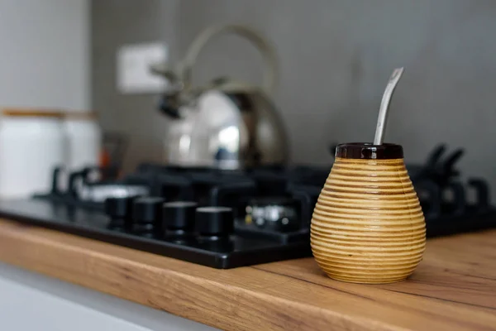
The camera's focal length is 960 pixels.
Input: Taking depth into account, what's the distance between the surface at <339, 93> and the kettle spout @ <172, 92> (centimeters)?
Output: 26.0cm
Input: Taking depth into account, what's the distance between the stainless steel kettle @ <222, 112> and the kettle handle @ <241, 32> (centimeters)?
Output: 17.8cm
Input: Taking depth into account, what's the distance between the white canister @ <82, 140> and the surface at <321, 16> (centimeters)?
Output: 43.7cm
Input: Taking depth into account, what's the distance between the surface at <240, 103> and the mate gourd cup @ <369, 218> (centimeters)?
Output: 51.2cm
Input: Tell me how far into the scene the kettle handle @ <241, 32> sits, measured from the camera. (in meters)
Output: 1.454m
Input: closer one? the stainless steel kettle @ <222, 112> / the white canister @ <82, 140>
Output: The stainless steel kettle
